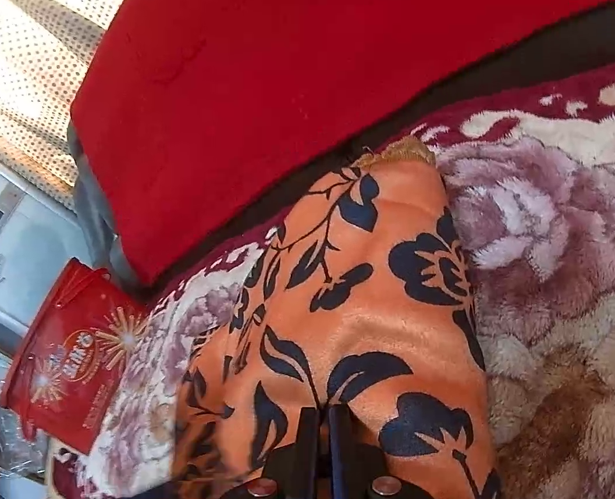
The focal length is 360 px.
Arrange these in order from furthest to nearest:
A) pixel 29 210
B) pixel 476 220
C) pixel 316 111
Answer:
pixel 29 210
pixel 316 111
pixel 476 220

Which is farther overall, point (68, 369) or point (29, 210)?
point (29, 210)

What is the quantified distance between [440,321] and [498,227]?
0.09 metres

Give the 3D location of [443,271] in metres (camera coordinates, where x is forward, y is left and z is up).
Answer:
(0.129, -0.051, -0.007)

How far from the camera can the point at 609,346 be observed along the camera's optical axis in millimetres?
98

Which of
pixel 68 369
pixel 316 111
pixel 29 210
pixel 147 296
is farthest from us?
pixel 29 210

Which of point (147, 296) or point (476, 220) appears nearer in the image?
point (476, 220)

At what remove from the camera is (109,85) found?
0.60 m

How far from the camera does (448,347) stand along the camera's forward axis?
4.18 inches

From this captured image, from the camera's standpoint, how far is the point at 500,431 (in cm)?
11.0

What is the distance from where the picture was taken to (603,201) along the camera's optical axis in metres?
0.14

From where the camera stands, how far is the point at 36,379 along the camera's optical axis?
447 millimetres

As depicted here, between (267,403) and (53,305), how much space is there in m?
0.58

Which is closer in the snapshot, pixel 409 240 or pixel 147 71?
pixel 409 240

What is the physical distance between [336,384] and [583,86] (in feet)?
0.93

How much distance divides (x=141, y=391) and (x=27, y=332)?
272 millimetres

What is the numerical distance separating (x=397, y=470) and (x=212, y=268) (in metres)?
0.40

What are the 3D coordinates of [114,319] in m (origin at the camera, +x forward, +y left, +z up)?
(0.580, 0.355, -0.113)

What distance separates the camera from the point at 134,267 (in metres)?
0.73

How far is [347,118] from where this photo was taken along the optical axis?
1.255ft

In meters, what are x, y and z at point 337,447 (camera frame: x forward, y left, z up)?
(0.083, -0.008, -0.052)

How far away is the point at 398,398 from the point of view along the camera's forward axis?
94mm

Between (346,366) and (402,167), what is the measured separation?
0.11m
